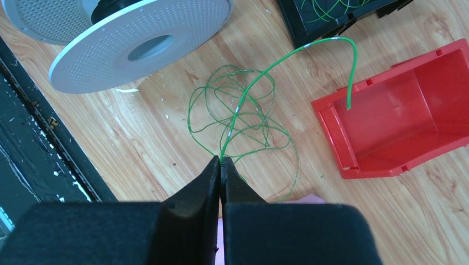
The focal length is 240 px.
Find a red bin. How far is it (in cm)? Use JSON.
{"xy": [402, 125], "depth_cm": 35.9}
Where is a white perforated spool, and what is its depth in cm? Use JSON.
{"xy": [92, 68], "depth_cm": 21.1}
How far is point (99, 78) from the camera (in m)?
0.237
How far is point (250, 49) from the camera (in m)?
0.356
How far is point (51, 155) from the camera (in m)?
0.365
